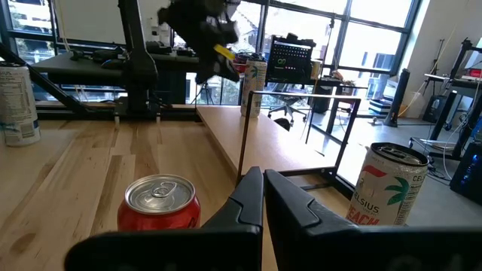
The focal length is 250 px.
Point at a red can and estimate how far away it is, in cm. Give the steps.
Pixel: (160, 206)
Opposite edges: (121, 203), (197, 200)
Apparent size = √((197 - 121)² + (203 - 200)²) = 76 px
Real size ≈ 5.6 cm
Distance = focal length · real size / apparent size = 250 · 5.6 / 76 = 18.4 cm
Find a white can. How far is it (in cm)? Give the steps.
Pixel: (19, 121)
Opposite edges: (9, 63), (23, 145)
Apparent size = √((23 - 9)² + (145 - 63)²) = 83 px
Real size ≈ 15.3 cm
Distance = focal length · real size / apparent size = 250 · 15.3 / 83 = 46.1 cm
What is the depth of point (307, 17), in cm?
367.2
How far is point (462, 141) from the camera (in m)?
2.676
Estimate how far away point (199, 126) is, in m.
0.716
